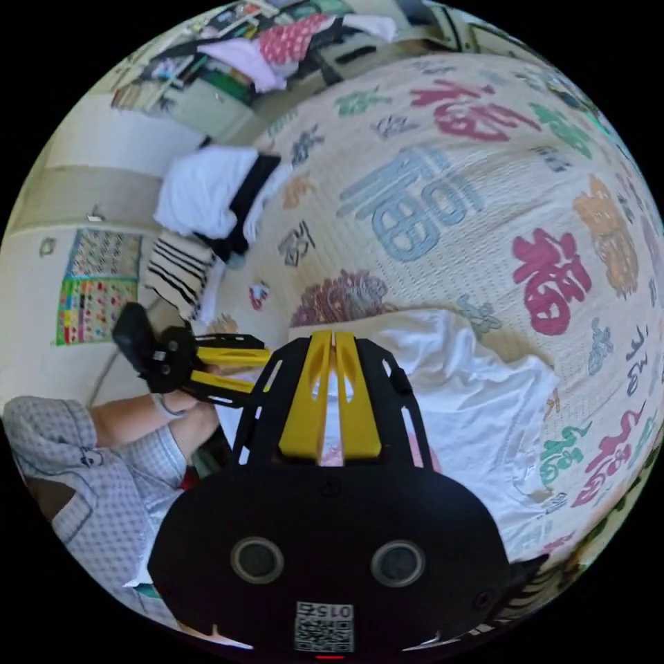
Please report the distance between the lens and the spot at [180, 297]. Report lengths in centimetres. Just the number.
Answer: 34
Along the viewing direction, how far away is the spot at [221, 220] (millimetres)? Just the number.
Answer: 221
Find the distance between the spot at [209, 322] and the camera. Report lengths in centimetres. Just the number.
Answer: 38
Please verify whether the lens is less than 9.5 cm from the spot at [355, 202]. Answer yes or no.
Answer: no
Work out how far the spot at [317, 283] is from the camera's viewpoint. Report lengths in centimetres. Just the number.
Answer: 24
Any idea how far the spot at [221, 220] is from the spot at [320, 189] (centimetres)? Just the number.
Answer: 15
